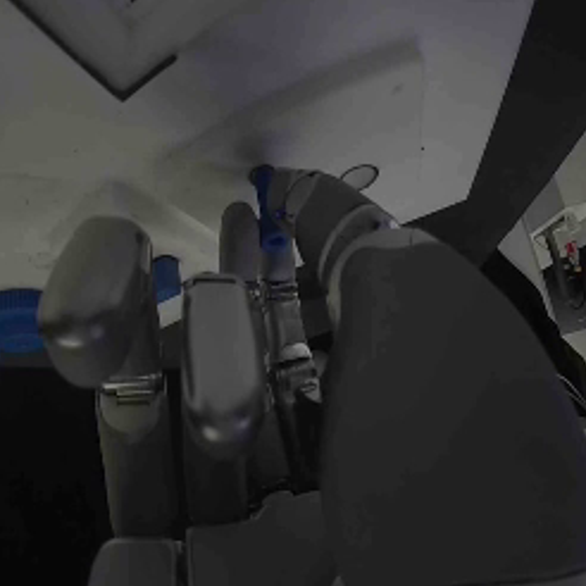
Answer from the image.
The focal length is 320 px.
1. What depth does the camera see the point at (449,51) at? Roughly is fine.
approx. 10 cm
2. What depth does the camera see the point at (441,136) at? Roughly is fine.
approx. 15 cm
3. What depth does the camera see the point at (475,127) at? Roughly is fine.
approx. 15 cm
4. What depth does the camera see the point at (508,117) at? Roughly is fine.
approx. 14 cm
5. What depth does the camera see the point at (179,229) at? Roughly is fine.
approx. 17 cm
